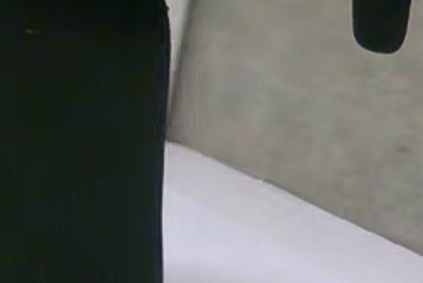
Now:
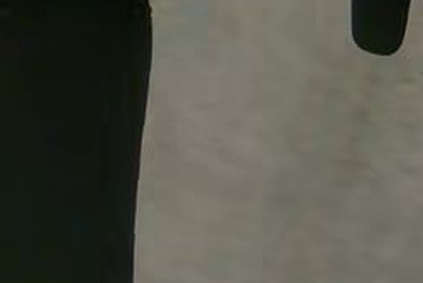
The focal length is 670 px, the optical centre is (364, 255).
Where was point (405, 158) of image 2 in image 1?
out of view
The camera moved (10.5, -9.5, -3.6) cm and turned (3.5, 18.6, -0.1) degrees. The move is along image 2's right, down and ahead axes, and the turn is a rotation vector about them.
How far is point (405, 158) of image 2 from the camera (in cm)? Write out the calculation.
Same point in image 1: out of view, so can't triangulate
Estimated depth ≈ 65.5 cm
